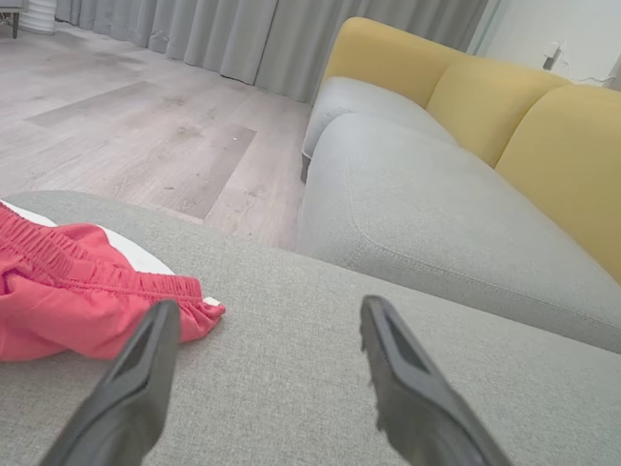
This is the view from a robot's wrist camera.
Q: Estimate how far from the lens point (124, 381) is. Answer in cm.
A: Around 7.6 cm.
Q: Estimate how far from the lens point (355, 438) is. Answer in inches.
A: That's 10.6 in.
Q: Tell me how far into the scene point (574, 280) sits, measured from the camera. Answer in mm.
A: About 782 mm from the camera.
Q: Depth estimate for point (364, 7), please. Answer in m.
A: About 3.559 m.
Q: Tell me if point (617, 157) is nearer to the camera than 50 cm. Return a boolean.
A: False
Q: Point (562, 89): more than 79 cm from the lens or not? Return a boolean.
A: True
